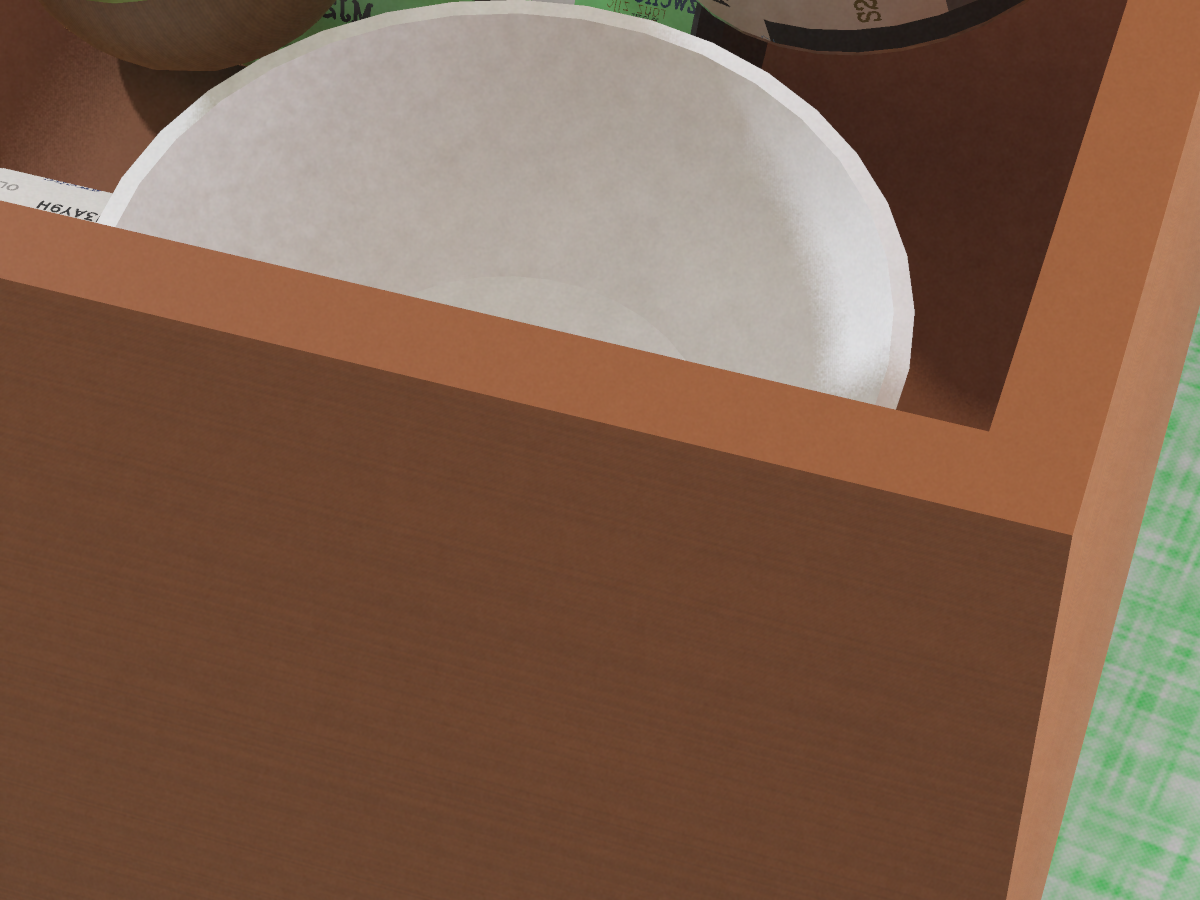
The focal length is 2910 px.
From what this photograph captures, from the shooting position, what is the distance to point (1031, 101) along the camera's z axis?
574 mm

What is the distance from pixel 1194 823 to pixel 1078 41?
187mm

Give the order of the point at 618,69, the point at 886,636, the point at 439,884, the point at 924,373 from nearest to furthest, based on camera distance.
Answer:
the point at 886,636, the point at 439,884, the point at 618,69, the point at 924,373

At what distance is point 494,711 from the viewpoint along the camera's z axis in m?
0.335

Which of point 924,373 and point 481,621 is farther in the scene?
point 924,373

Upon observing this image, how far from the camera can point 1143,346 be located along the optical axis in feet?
1.112

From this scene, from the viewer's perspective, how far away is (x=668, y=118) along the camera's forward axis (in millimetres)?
457

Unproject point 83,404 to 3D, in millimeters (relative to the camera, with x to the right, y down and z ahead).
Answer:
(-56, -5, 317)

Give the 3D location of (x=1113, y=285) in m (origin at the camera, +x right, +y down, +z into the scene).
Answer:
(0.054, -0.017, 0.305)

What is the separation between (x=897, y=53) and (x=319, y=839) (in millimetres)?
268

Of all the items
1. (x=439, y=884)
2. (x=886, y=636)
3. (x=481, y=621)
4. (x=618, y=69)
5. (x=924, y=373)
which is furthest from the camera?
(x=924, y=373)

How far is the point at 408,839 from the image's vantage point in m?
0.362

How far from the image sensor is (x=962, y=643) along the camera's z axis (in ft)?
0.982

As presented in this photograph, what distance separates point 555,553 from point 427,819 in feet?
0.198

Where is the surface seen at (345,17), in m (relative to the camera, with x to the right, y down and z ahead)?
(-0.047, -0.081, 0.542)

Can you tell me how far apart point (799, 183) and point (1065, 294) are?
14.4 centimetres

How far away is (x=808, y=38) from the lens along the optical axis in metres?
0.495

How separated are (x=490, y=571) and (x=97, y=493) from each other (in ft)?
0.156

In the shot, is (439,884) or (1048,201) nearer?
(439,884)

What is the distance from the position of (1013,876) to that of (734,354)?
13.5 centimetres

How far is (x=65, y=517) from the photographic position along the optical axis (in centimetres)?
33.4

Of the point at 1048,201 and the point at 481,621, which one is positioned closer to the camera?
the point at 481,621

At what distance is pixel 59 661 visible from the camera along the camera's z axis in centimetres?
35.7
